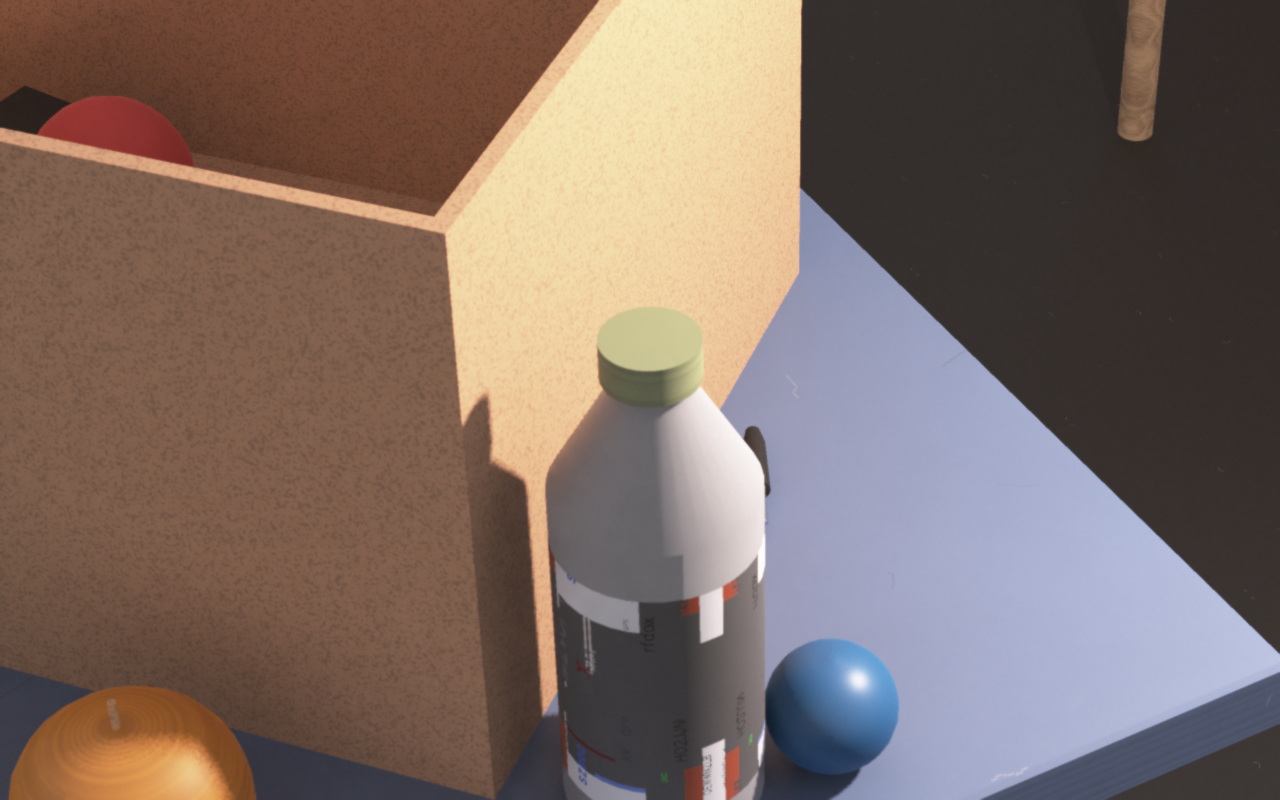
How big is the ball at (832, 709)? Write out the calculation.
Real size ≈ 4.2 cm
Edges: (832, 638), (832, 774)
Size in the image = 774 − 638 = 136 px
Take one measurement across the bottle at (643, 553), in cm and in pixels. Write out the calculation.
Real size ≈ 6.3 cm
Edges: (548, 553), (764, 553)
Size in the image = 764 − 548 = 216 px
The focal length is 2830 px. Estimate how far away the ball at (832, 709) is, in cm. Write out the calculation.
Distance = focal length × real size ÷ size in the image = 2830 × 4.2 ÷ 136 = 87.4 cm
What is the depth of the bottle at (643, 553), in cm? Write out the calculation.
Distance = focal length × real size ÷ size in the image = 2830 × 6.3 ÷ 216 = 82.5 cm
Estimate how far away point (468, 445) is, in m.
0.81
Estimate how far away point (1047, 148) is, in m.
2.27
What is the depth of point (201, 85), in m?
1.16
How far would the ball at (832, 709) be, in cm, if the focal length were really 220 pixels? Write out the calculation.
Distance = focal length × real size ÷ size in the image = 220 × 4.2 ÷ 136 = 6.8 cm
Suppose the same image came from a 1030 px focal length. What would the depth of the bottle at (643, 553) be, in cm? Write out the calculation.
Distance = focal length × real size ÷ size in the image = 1030 × 6.3 ÷ 216 = 30.0 cm
